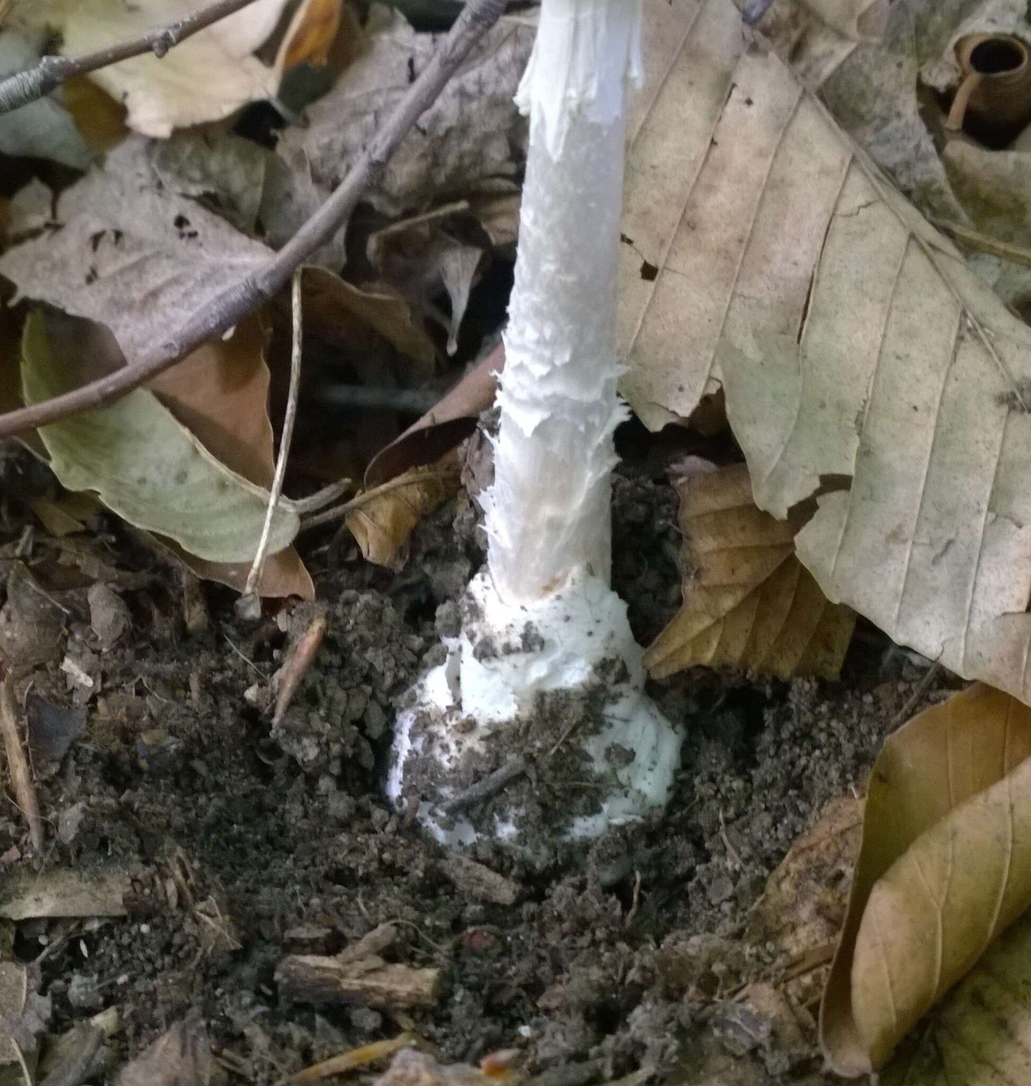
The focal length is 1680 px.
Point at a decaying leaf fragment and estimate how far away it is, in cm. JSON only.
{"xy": [150, 466], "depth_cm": 19.8}
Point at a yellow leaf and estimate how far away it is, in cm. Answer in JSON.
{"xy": [746, 590], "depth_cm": 18.5}
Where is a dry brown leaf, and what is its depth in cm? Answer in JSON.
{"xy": [441, 130], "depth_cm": 21.5}
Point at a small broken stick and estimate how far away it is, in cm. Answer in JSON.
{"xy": [359, 977], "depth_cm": 16.2}
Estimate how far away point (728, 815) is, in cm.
17.9
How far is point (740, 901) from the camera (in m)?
0.169
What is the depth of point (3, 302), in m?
0.215
